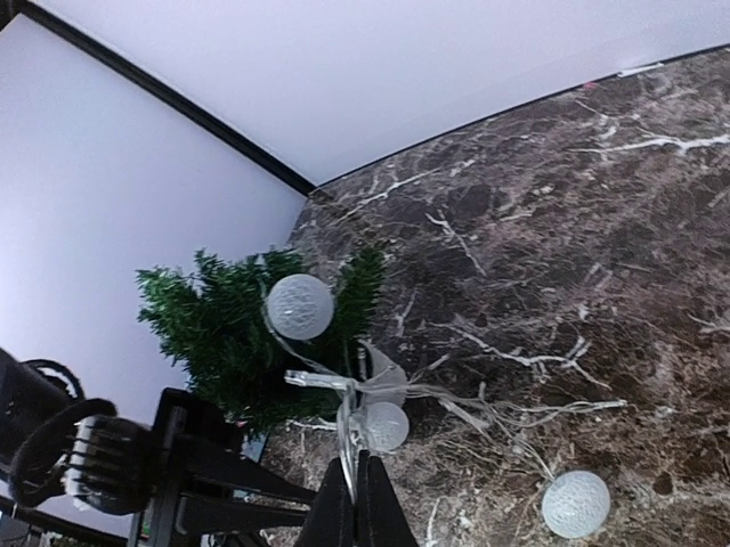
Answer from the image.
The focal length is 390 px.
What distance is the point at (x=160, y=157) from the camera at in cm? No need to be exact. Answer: 80cm
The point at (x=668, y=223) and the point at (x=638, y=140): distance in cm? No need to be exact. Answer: 12cm
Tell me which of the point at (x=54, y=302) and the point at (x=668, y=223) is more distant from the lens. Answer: the point at (x=54, y=302)
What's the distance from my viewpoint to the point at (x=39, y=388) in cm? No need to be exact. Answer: 16cm
